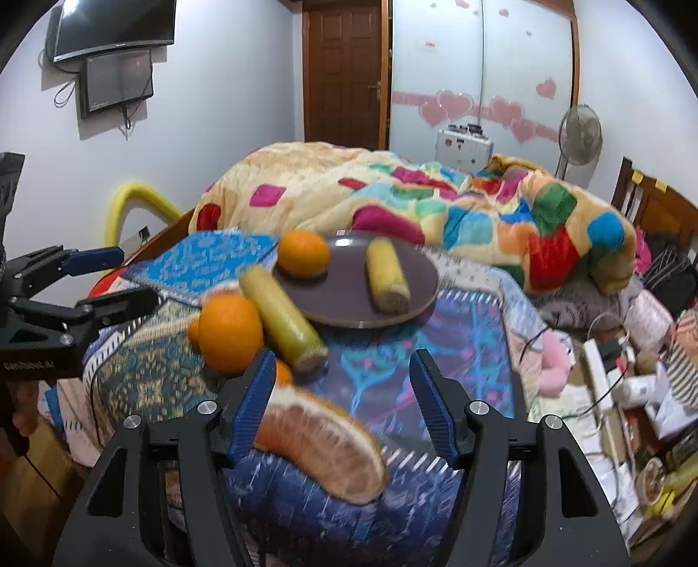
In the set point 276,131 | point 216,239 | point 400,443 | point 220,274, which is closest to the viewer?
point 400,443

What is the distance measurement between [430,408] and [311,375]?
0.487 feet

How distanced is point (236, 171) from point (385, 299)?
2.387 feet

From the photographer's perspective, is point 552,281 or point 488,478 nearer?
point 488,478

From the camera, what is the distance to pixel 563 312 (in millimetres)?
489

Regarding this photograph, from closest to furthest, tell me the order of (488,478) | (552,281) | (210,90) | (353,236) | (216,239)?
(488,478) → (353,236) → (216,239) → (552,281) → (210,90)

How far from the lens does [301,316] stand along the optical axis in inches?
8.87

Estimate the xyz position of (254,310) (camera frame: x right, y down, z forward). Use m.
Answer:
(-0.076, 0.021, 0.208)

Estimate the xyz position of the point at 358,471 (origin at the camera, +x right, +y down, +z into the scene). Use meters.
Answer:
(0.007, 0.114, 0.136)

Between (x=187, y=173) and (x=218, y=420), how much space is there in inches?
67.86

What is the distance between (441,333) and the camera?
0.259 m

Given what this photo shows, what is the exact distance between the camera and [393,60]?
58.36 inches

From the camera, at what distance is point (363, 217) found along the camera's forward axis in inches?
20.81

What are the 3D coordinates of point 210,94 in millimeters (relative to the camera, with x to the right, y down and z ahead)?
(-887, -1242, 1269)

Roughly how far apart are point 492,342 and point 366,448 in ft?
0.575

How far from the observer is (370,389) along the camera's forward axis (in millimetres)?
208

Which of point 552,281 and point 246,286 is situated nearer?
point 246,286

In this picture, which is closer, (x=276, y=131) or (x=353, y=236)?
(x=353, y=236)

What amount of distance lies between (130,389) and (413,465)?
253mm

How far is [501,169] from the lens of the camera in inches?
35.88

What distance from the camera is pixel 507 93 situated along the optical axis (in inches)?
53.41

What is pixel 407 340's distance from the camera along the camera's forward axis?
0.253 m

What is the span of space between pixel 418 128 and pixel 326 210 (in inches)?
64.53
